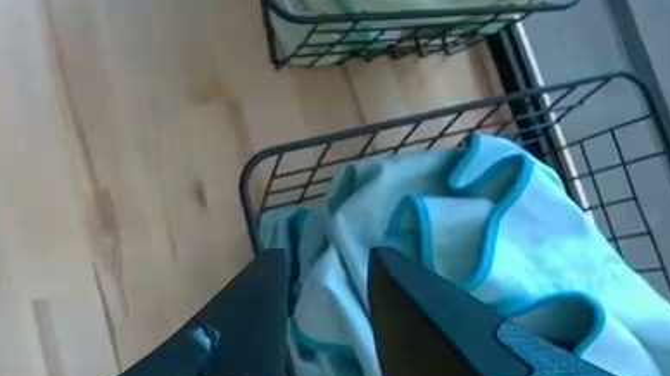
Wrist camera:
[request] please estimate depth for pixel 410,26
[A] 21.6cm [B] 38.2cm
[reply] B
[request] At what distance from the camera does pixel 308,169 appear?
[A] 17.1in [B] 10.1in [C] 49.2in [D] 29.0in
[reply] A
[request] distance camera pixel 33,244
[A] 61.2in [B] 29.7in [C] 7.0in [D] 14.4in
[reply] D
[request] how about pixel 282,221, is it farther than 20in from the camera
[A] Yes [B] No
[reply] B
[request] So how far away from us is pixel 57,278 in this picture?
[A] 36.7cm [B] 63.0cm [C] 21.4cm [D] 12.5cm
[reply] A
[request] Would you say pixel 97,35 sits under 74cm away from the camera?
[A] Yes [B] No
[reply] A
